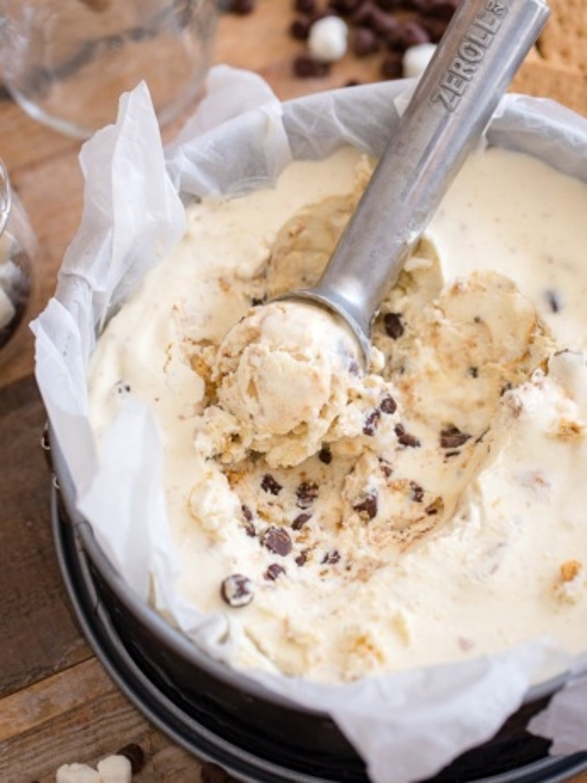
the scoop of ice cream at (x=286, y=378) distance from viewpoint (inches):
24.2
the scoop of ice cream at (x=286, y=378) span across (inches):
2.1
